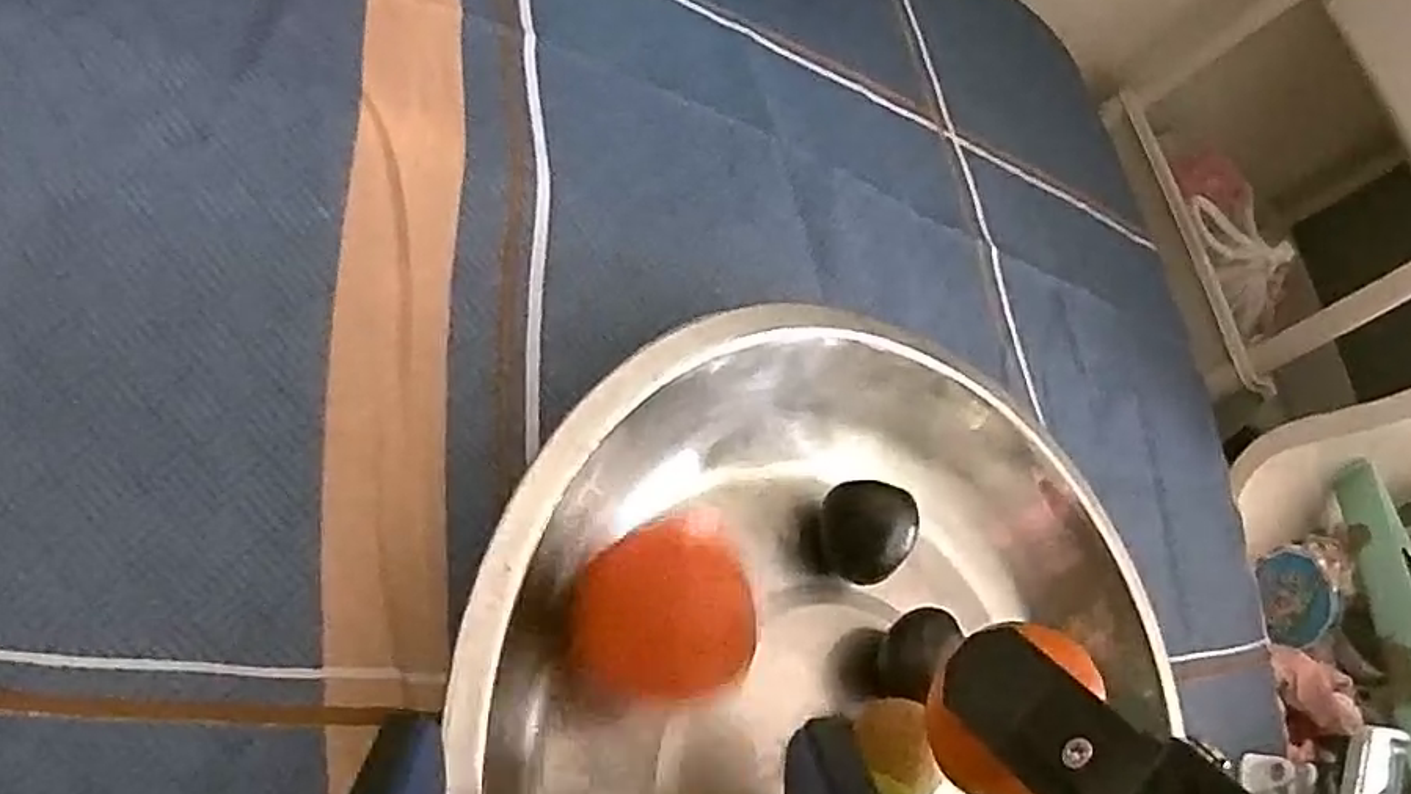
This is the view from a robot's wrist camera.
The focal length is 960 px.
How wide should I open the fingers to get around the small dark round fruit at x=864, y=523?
0.025 m.
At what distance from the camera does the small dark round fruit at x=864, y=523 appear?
0.227 m.
